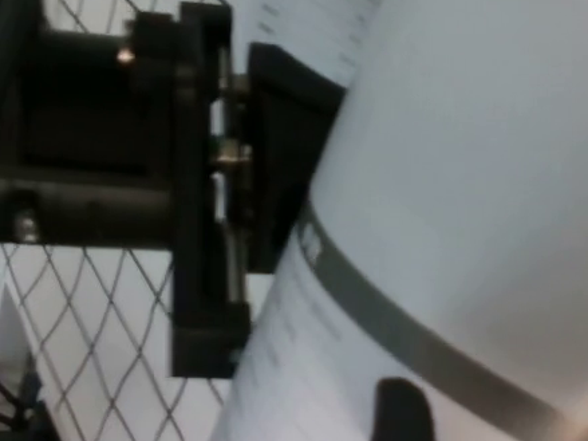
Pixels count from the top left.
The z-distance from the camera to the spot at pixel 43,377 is 56.1 centimetres.
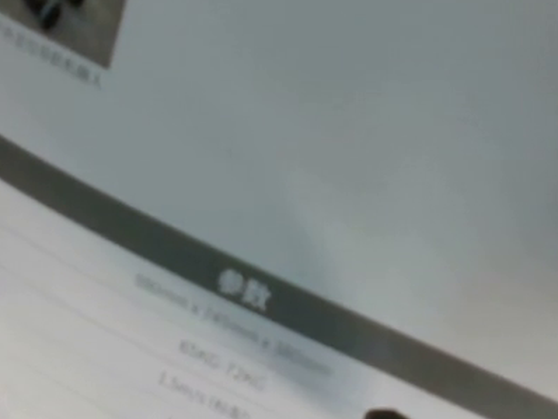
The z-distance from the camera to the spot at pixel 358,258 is 13.1 centimetres.
